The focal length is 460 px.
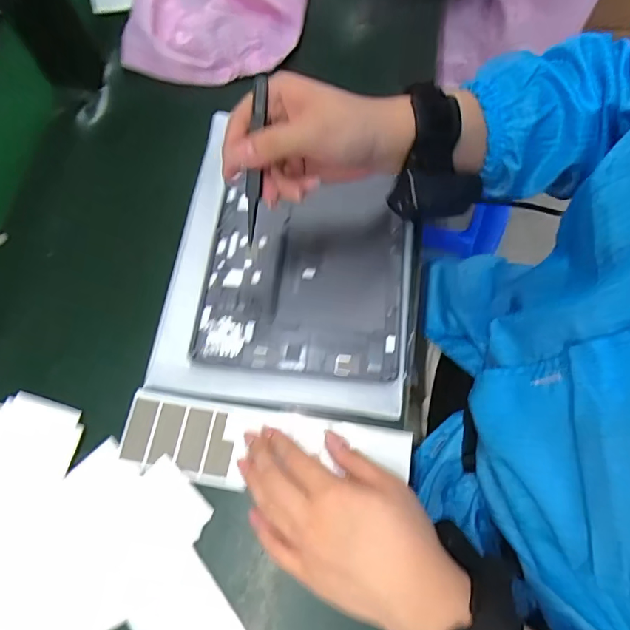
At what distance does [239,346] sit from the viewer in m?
0.377

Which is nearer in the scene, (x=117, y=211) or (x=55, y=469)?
(x=55, y=469)

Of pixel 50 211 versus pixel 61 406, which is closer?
pixel 61 406

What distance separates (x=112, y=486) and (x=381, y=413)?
0.208m

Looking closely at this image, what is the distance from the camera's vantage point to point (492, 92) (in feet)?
1.129

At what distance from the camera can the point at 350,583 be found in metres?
0.281

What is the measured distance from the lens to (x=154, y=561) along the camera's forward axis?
329 mm

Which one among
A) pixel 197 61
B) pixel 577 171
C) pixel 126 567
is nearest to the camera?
pixel 126 567

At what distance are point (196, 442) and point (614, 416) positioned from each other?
27.5 centimetres

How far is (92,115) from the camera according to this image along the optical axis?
485mm

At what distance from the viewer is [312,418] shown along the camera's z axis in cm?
35.8

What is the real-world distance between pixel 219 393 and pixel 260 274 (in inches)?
4.21

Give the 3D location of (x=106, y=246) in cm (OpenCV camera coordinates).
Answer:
(-19.7, -6.5, 43.8)

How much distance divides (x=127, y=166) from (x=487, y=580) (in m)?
0.473

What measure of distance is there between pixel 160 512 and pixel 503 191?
1.216 ft

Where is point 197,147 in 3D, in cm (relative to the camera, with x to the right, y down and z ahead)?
(-12.5, -17.7, 49.1)

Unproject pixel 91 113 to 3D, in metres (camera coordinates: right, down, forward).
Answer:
(-0.235, -0.211, 0.486)

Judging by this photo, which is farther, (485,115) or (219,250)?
(219,250)

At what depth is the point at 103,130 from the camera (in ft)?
1.574

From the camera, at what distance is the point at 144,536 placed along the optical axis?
334 mm

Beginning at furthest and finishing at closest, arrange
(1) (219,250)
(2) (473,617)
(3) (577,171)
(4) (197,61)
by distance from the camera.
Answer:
(4) (197,61) → (1) (219,250) → (3) (577,171) → (2) (473,617)

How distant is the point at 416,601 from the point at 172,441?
7.97 inches

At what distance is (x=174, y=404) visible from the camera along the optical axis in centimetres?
36.7
